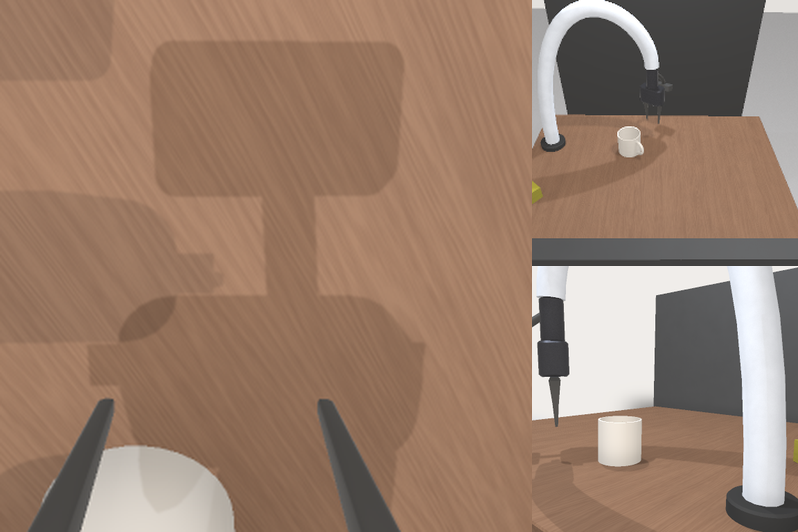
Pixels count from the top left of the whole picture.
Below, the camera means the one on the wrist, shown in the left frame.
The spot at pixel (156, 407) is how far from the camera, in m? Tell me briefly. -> From the lens, the spot at pixel (156, 407) is about 0.205 m away.
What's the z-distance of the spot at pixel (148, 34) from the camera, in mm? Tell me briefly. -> In this image, the depth of the spot at pixel (148, 34) is roughly 150 mm.
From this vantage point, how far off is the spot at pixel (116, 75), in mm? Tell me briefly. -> Measured from the camera, the spot at pixel (116, 75) is 154 mm away.
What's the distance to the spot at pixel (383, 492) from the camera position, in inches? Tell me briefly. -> The spot at pixel (383, 492) appears at a camera distance of 9.3 in.
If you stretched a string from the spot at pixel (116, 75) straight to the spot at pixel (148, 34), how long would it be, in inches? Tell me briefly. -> From the spot at pixel (116, 75) to the spot at pixel (148, 34) it is 0.6 in.
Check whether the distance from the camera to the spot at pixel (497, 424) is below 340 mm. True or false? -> True
